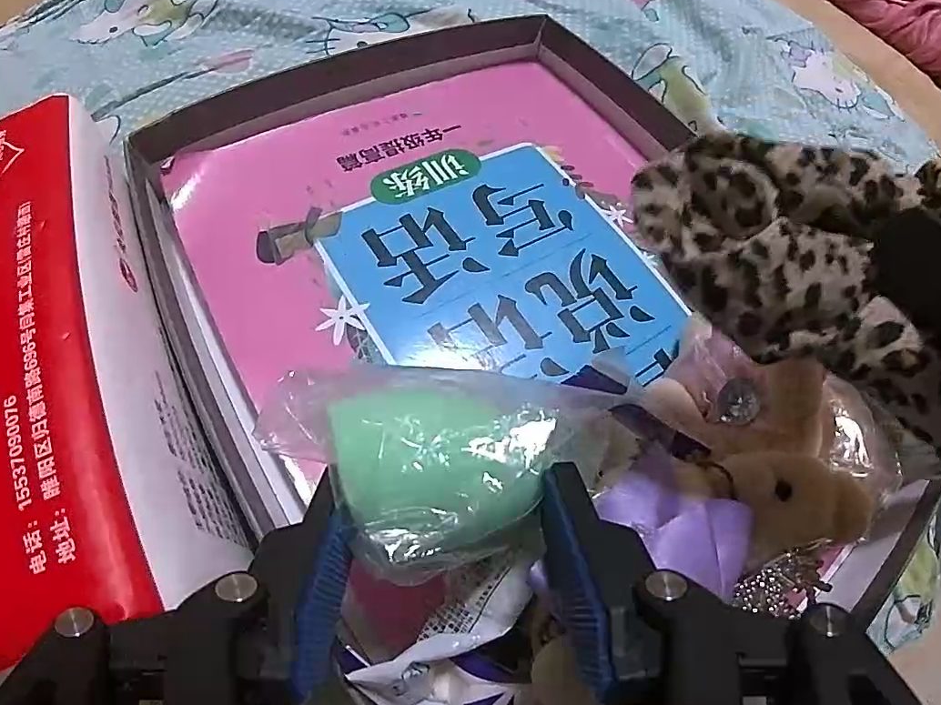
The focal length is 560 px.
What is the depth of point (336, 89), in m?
0.242
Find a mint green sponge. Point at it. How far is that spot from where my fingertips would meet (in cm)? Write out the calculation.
Where the fingertips would meet: pixel (452, 482), depth: about 13.1 cm
Mint green sponge: pixel (436, 470), depth: about 10.4 cm
Forward = object depth - fingertip depth = 10.4 - 13.1 = -2.7 cm
Right of the fingertips: about -0.3 cm
Down from the fingertips: about -0.9 cm
Straight-line distance = sqrt(forward^2 + right^2 + down^2) = sqrt((-2.7)^2 + (-0.3)^2 + (-0.9)^2) = 2.9 cm
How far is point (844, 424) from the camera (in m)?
0.147
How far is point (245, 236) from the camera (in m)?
0.207
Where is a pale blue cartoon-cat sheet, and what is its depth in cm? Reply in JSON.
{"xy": [142, 47], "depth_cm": 29.0}
